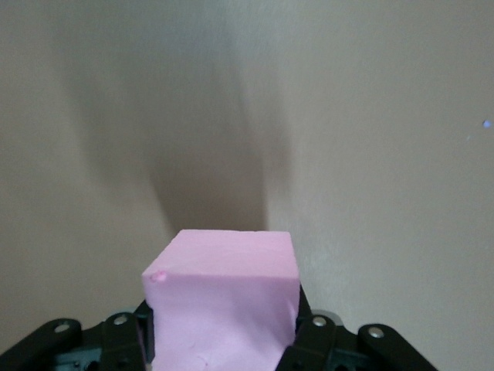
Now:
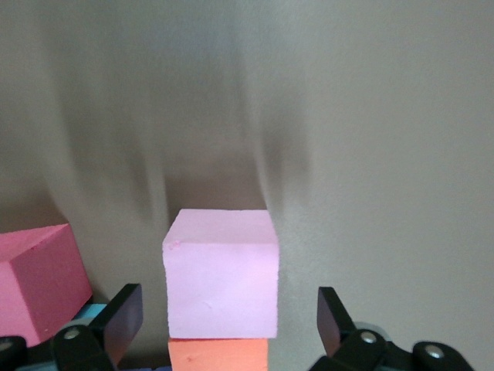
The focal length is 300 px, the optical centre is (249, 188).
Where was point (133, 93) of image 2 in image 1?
[120, 273]
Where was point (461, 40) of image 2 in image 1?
[398, 196]
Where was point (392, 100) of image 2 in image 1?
[345, 250]
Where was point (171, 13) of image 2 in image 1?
[143, 209]
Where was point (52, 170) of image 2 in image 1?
hidden
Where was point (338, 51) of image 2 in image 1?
[289, 219]
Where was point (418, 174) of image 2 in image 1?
[380, 307]
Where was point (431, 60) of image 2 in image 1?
[375, 215]
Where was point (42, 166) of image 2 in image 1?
hidden
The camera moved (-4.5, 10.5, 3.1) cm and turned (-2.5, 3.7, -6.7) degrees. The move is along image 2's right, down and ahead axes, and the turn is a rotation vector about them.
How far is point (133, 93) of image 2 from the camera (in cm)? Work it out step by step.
Match in image 1: (120, 273)
Lens distortion: small
Without the rotation = (120, 273) rotated by (2.5, -3.7, 6.7) degrees = (89, 244)
Parallax in y = 244 - 93 = 151 px
Pixels from centre = 244 - 188 = 56 px
Depth = (focal length · move down - pixels from centre · move ahead) / parallax = (300 · 10.5 - 56 · 3.1) / 151 = (3150 - 173.6) / 151 = 2976.4 / 151 = 19.7 cm
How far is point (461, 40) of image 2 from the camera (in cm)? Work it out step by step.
Match in image 1: (398, 196)
Lens distortion: small
Without the rotation = (398, 196) rotated by (2.5, -3.7, 6.7) degrees = (373, 199)
Parallax in y = 199 - 40 = 159 px
Pixels from centre = 199 - 188 = 11 px
Depth = (focal length · move down - pixels from centre · move ahead) / parallax = (300 · 10.5 - 11 · 3.1) / 159 = (3150 - 34.1) / 159 = 3115.9 / 159 = 19.6 cm
